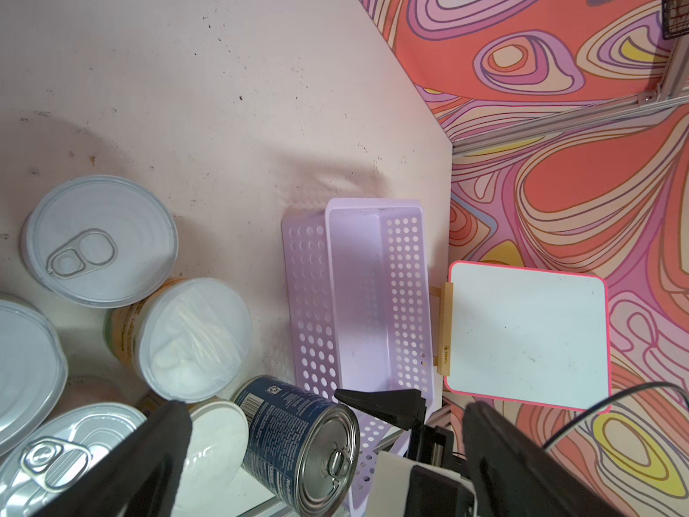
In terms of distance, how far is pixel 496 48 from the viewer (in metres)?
0.617

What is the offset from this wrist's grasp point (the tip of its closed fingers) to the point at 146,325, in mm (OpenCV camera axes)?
(-110, -12, 67)

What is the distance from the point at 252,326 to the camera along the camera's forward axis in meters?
0.316

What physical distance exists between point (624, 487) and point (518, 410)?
8.01 inches

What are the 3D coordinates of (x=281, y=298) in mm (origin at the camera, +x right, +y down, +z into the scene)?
(-77, 45, 347)

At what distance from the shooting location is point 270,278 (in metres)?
0.333

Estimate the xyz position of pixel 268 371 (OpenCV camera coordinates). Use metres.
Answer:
(-0.091, 0.123, 0.334)

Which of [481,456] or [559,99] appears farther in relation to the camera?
[559,99]

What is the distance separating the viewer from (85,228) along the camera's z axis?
0.507ft

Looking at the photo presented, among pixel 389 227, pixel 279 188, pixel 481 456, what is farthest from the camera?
pixel 389 227

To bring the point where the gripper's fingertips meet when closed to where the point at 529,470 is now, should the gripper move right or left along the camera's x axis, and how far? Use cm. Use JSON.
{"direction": "right", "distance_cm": 4.9}

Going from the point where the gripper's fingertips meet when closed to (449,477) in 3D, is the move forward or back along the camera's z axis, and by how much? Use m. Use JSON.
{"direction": "forward", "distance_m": 0.063}

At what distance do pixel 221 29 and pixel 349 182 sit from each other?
0.247 meters

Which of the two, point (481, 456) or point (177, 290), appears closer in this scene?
point (481, 456)

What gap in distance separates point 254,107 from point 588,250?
80.7cm

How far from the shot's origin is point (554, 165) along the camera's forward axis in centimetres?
79.4

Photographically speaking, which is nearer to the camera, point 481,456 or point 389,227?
point 481,456

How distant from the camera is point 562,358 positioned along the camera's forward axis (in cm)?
67.4

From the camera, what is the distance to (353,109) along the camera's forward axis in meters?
0.472

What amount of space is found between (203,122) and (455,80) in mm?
647

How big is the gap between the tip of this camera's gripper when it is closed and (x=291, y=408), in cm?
19.2

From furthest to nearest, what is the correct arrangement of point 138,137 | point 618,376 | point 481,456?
1. point 618,376
2. point 138,137
3. point 481,456

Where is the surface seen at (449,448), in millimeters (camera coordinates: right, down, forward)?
(82, 141, 239)

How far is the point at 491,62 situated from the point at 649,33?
0.852ft

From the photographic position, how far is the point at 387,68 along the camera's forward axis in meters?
0.571

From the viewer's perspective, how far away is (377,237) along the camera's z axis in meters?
0.528

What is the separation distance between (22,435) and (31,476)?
0.068ft
